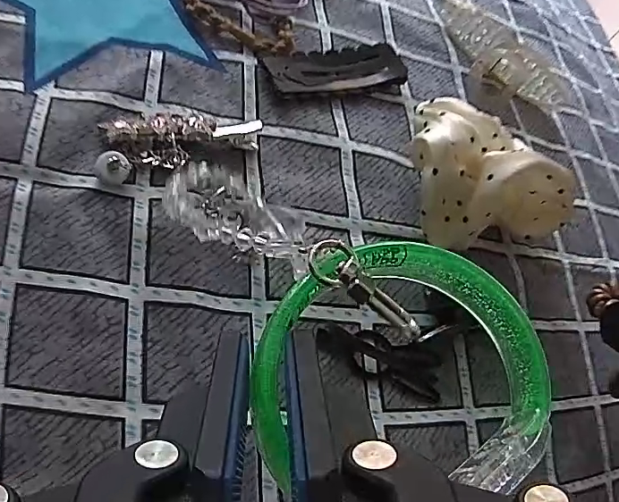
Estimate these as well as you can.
Tell me the distance from the camera to the spot at (571,288). Measure in m.
Answer:
0.267 m.
Tell me the distance from the camera to the spot at (496,405). Measure in m.
Answer:
0.216 m.
Tell me the distance from the camera to the spot at (470,246). Measure in m.
Answer:
0.247 m.
Tell me the distance from the camera to the spot at (346,129). Measure in m.
Answer:
0.247 m.
Tell me the distance from the camera to the spot at (589,319). Measure in m.
Answer:
0.264 m.
Tell me the distance from the camera to the spot at (341,297). Measure in m.
Answer:
0.207 m.
need distance the spot at (571,288) to the spot at (1,159)
Measure in m.
Answer:
0.269 m.
